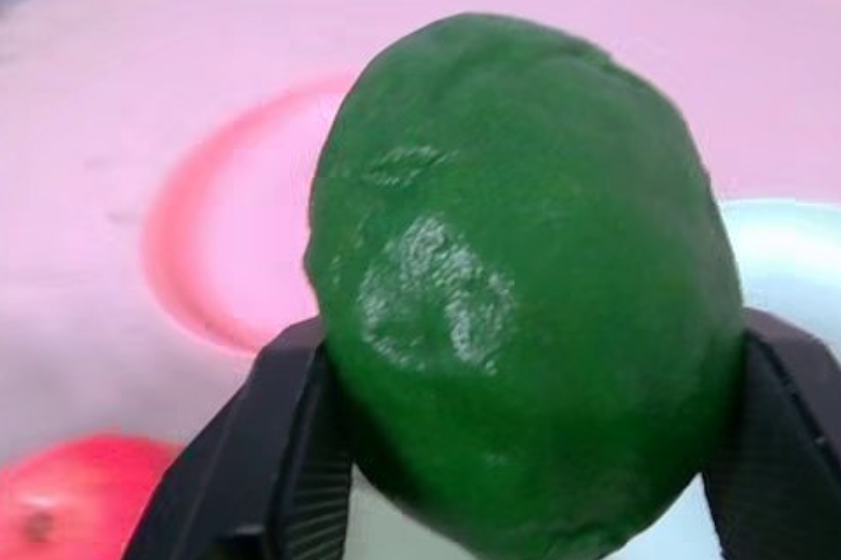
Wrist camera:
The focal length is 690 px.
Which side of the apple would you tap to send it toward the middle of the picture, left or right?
left

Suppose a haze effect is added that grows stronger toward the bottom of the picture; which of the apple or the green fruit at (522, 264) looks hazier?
the apple

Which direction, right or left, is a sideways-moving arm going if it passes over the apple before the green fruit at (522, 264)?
right

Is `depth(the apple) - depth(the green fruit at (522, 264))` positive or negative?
positive

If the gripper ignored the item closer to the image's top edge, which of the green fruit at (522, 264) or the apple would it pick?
the apple

